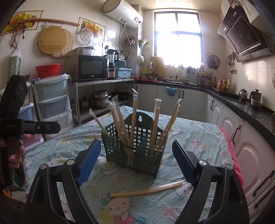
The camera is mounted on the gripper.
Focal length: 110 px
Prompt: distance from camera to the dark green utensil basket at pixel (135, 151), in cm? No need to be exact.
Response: The dark green utensil basket at pixel (135, 151) sits about 26 cm away.

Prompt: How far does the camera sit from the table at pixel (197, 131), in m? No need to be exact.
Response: About 0.50 m.

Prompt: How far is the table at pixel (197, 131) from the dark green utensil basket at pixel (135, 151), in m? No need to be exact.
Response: Around 0.41 m, point to point.

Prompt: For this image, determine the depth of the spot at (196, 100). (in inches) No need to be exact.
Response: 59 in from the camera.

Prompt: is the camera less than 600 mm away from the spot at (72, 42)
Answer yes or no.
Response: No.

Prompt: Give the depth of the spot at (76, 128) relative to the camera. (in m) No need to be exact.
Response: That's 0.51 m.

